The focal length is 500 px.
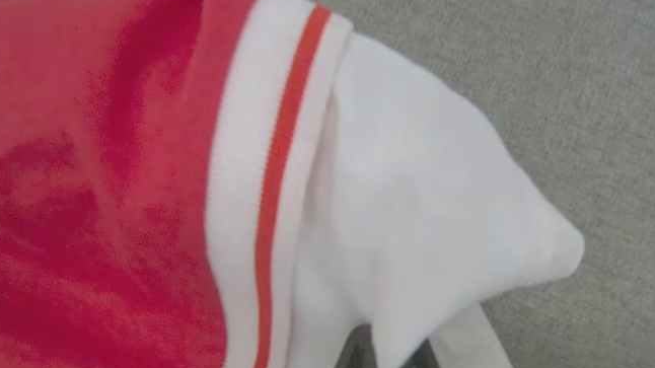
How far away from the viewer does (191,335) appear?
12.1cm

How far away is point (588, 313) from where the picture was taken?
15.8 cm

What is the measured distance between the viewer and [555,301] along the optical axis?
6.27 inches

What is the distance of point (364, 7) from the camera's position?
0.212m

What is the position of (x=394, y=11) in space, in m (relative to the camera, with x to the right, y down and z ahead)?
(0.027, -0.068, 0.210)

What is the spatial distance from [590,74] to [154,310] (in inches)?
6.98

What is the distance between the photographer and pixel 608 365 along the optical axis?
151 millimetres

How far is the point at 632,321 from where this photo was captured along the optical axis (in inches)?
6.13

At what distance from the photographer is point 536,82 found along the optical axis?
0.637 ft

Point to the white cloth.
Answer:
(424, 230)

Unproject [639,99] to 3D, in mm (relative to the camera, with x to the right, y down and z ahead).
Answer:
(120, -33, 190)

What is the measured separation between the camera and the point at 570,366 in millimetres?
152
